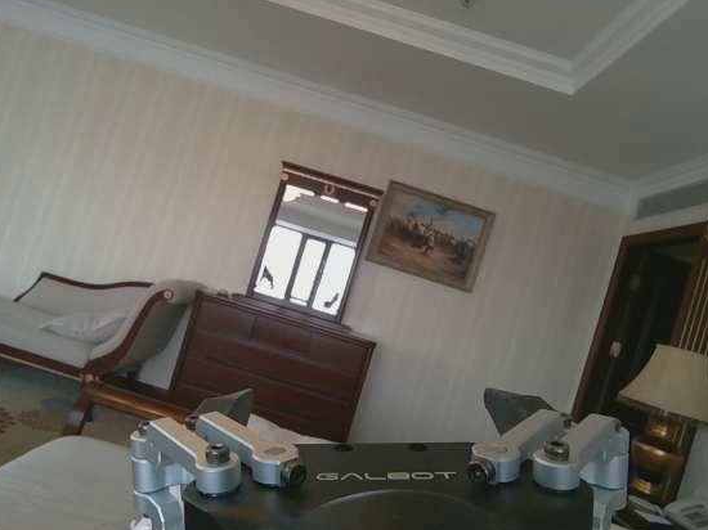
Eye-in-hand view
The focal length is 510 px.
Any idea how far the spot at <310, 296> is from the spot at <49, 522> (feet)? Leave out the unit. 8.4
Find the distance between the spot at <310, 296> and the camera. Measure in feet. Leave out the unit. 11.8
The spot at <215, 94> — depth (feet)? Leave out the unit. 11.9
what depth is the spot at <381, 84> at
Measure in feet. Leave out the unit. 10.9
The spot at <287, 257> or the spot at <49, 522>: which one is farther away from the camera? spot at <287, 257>
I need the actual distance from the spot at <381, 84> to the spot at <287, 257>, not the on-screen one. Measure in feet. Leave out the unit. 4.3
